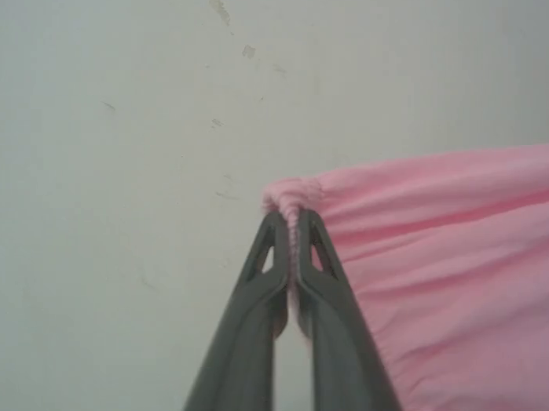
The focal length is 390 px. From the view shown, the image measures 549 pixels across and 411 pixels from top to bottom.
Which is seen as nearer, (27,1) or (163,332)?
(27,1)

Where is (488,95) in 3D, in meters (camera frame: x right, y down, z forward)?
(0.357, -0.183, 0.609)

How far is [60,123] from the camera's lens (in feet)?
1.463

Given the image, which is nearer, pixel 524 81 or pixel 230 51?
pixel 230 51

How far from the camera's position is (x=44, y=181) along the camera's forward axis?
452 mm

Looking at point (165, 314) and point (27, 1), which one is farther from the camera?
point (165, 314)

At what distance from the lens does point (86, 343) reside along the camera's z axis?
1.650 ft

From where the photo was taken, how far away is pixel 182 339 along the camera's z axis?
539mm

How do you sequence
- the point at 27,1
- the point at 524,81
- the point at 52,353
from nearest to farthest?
1. the point at 27,1
2. the point at 52,353
3. the point at 524,81

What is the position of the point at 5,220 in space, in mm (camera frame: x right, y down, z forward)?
(-295, 16, 449)

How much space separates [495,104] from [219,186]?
0.477 metres

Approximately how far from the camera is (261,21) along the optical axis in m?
0.489

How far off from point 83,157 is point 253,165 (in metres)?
0.199

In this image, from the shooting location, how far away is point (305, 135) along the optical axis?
0.530 metres

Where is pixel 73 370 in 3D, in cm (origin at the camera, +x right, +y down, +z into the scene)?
(-24.2, 19.9, 50.5)

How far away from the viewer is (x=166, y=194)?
493mm

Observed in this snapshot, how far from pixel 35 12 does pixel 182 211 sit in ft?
0.904

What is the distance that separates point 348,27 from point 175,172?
309 mm

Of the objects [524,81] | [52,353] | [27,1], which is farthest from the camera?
[524,81]

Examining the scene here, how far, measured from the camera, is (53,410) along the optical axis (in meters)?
0.509

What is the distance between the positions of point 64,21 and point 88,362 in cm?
40.5

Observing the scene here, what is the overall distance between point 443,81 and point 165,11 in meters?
0.417

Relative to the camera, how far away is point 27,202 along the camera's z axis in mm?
451
